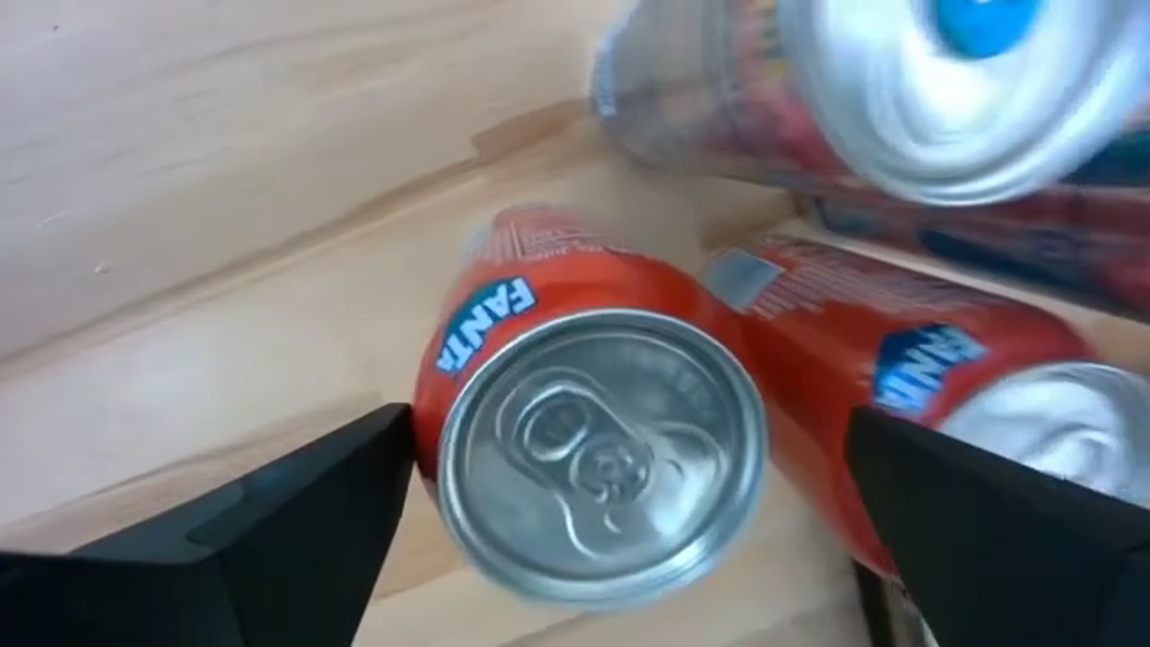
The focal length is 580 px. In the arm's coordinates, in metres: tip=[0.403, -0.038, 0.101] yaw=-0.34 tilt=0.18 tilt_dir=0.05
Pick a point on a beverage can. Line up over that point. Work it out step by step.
Beverage can: at (593, 416)
Going straight down, the gripper lands at: (634, 431)
Offset right in the picture ≈ -0.010 m
Offset up in the picture ≈ 0.010 m
Picture right, in the arm's axes = (cos(yaw), sin(yaw)) = (cos(-0.34), sin(-0.34)) = (0.943, -0.333)
Picture up, in the arm's axes = (-sin(yaw), cos(yaw)) = (0.333, 0.943)
Move = offset right * picture right + offset up * picture up = -0.010 * (0.943, -0.333) + 0.010 * (0.333, 0.943) = (-0.006, 0.013) m
New position = tip + move = (0.403, -0.038) + (-0.006, 0.013) = (0.397, -0.025) m
Distance to move = sqrt((-0.006)^2 + 0.013^2) = 0.014 m
Lined up before the move (within 0.02 m)? 0.014 < 0.02, so yes
